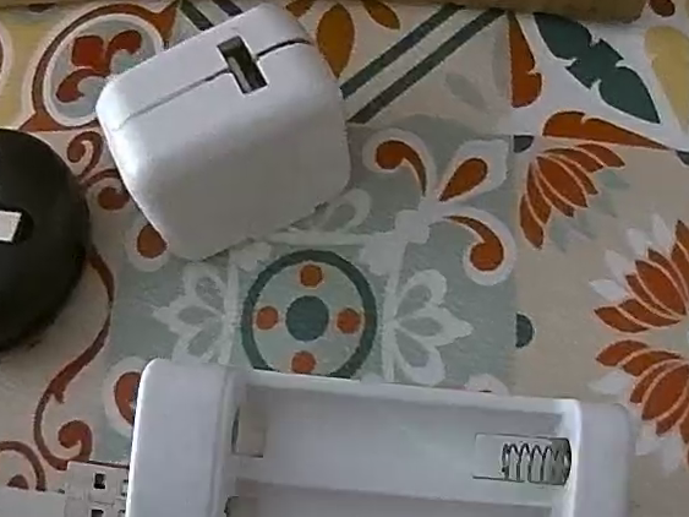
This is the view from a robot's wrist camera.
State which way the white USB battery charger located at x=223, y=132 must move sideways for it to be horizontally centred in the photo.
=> right
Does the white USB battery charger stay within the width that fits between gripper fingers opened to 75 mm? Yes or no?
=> yes
